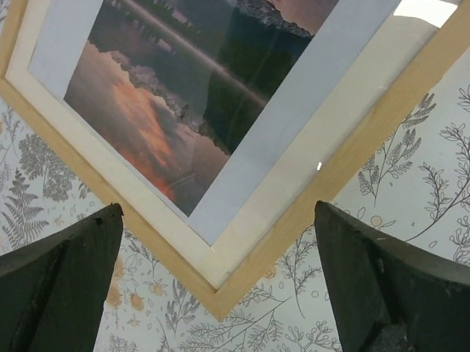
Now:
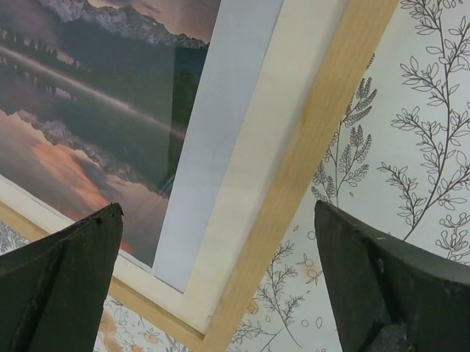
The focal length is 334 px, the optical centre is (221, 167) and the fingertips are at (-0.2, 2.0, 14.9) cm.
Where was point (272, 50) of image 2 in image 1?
[363, 54]
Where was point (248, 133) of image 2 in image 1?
[321, 115]
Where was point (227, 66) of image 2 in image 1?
[322, 57]
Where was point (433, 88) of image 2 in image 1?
out of view
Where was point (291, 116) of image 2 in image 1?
[361, 110]
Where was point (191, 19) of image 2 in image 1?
[305, 13]
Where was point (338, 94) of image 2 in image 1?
[406, 100]
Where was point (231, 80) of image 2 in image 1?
[321, 69]
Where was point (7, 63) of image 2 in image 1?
[120, 8]
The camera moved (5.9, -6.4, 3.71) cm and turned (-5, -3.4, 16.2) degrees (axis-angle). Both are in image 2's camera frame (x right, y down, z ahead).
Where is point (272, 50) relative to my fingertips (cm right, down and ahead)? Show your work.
Same point in image 1: (363, 54)
Lens distortion: small
Corrected for the turn = (363, 54) rotated by (5, 3.4, -16.2) degrees = (349, -24)
Parallax in x = 349 − 272 = 77 px
Pixels from centre = 349 − 221 = 128 px
Depth = (focal length × move right − pixels from centre × move ahead) / parallax = (334 × 5.9 − 128 × 3.71) / 77 = (1970.6 − 474.88) / 77 = 1495.72 / 77 = 19.4 cm
Right of the camera = (x − centre x) × depth / focal length = (272 − 221) × 19.4 / 334 = 3.0 cm
Down from the camera = (y − centre y) × depth / focal length = (50 − 167) × 19.4 / 334 = -6.8 cm
Offset = (right, down, depth) − fingertips = (3.0, -6.8, 19.4) − (-0.2, 2.0, 14.9) = (3.2, -8.8, 4.5) cm
Between the fingers? no
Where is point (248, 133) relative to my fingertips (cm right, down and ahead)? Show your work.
Same point in image 1: (321, 115)
Lens distortion: small
Corrected for the turn = (321, 115) rotated by (5, 3.4, -16.2) degrees = (322, 54)
Parallax in y = 54 − 133 = -79 px
Pixels from centre = 54 − 167 = -113 px
Depth = (focal length × move down − pixels from centre × move ahead) / parallax = (334 × (-6.4) − (-113) × 3.71) / (-79) = (-2137.6 − (-419.23)) / (-79) = -1718.37 / (-79) = 21.8 cm
Right of the camera = (x − centre x) × depth / focal length = (248 − 221) × 21.8 / 334 = 1.8 cm
Down from the camera = (y − centre y) × depth / focal length = (133 − 167) × 21.8 / 334 = -2.2 cm
Offset = (right, down, depth) − fingertips = (1.8, -2.2, 21.8) − (-0.2, 2.0, 14.9) = (2.0, -4.2, 6.9) cm
Between the fingers? no
